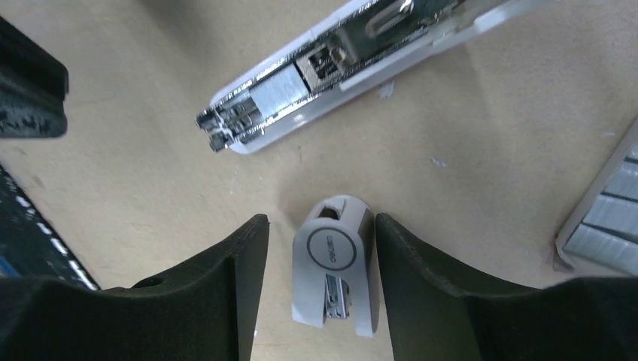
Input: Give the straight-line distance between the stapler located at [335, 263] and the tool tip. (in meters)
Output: My estimate: 0.024 m.
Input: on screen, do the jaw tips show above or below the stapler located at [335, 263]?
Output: The jaw tips appear above the stapler located at [335, 263] in the image.
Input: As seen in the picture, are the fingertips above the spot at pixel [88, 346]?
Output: Yes.
